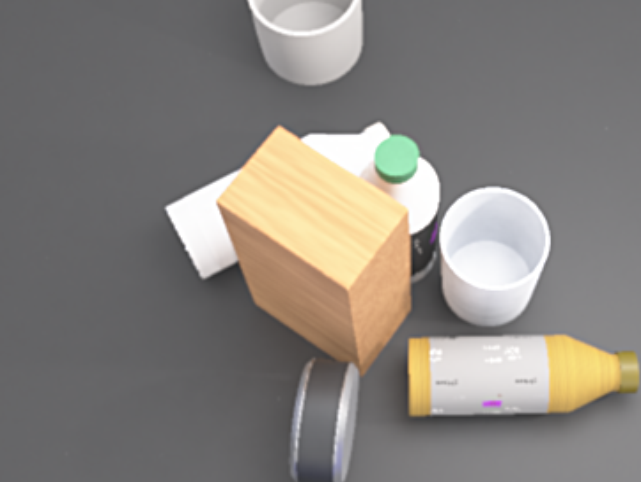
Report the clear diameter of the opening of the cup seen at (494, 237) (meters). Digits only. 0.074
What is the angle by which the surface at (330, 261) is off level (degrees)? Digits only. 1
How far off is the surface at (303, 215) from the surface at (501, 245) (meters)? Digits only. 0.241
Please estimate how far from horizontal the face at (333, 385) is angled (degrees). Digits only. 23
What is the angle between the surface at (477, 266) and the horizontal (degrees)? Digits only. 0
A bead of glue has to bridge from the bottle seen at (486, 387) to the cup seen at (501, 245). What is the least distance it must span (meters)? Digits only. 0.017
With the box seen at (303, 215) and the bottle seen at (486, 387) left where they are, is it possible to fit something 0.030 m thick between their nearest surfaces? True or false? false
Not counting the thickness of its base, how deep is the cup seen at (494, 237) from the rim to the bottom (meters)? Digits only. 0.089
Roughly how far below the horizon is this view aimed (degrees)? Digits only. 67
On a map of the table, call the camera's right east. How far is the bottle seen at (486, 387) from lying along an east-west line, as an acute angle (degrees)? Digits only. 1
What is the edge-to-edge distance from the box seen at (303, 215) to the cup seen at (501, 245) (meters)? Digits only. 0.026
